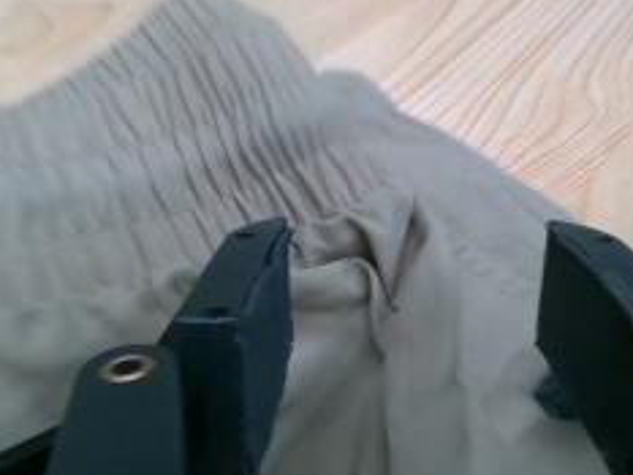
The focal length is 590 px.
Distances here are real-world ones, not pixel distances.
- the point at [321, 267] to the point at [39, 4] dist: 5.1 inches
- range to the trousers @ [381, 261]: 6.8 inches
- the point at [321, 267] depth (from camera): 6.7 inches
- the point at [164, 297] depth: 6.2 inches
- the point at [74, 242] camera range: 6.4 inches
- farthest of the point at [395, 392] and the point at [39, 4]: the point at [39, 4]
